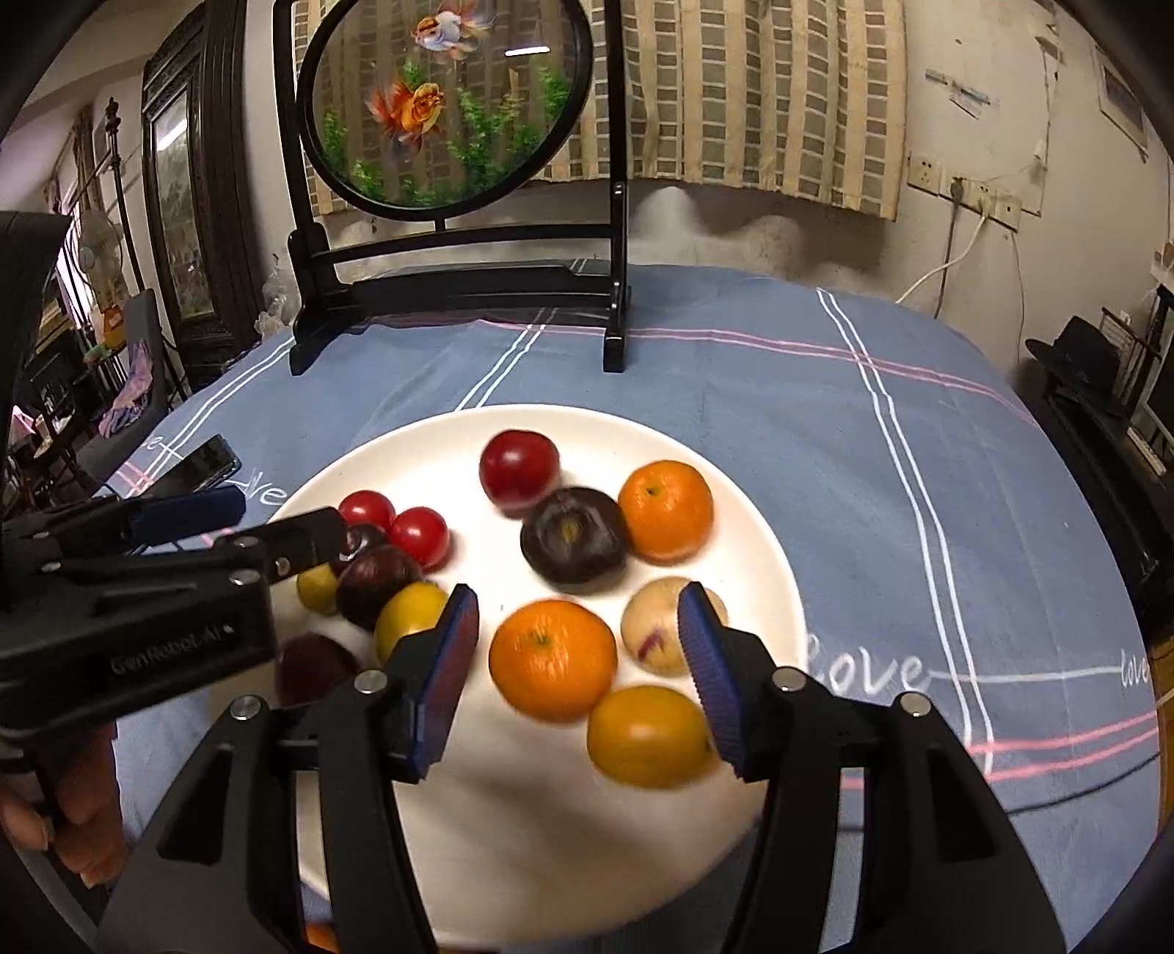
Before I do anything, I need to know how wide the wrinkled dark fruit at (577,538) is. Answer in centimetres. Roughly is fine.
~5 cm

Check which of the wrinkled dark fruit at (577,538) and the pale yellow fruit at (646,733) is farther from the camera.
the wrinkled dark fruit

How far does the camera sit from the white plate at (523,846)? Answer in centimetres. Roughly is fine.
~12 cm

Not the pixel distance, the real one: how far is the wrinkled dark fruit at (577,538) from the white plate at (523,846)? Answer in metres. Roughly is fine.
~0.12 m

